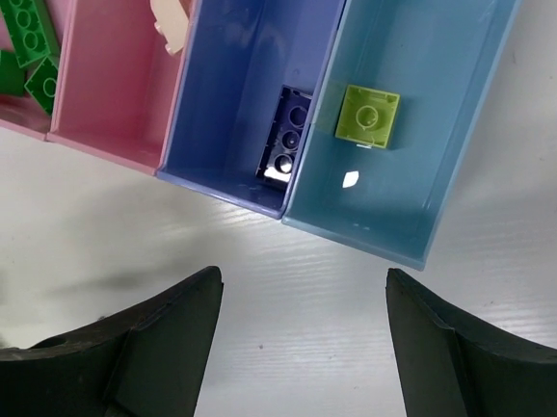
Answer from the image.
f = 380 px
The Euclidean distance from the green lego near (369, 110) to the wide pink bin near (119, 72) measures 16.6 cm.
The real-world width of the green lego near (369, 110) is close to 3.2 cm.
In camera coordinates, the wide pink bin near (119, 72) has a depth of 24.7 cm.
